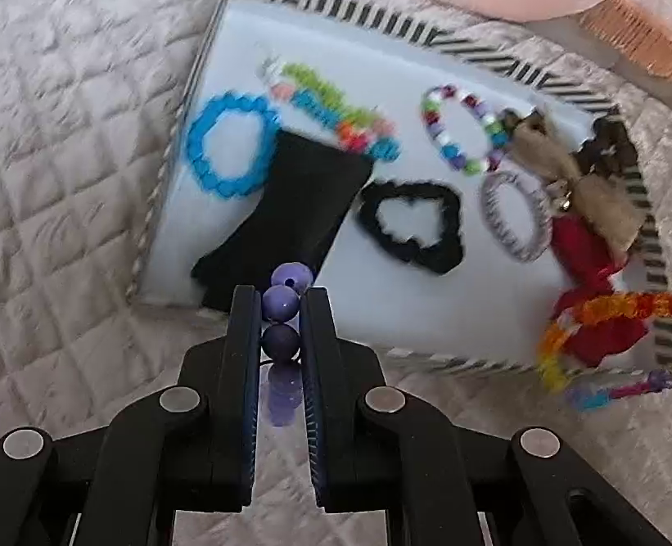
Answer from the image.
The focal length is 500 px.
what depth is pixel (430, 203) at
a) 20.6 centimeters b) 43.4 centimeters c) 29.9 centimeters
c
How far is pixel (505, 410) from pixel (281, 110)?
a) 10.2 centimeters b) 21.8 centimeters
b
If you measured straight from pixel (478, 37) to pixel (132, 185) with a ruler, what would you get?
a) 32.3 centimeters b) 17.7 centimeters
a
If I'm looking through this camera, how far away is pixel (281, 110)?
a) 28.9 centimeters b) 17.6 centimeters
a
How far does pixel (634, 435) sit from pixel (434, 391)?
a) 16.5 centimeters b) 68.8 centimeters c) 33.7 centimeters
a
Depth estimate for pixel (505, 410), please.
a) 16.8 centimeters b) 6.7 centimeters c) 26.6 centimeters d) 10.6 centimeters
c
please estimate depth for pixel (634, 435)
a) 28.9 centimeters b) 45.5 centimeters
a
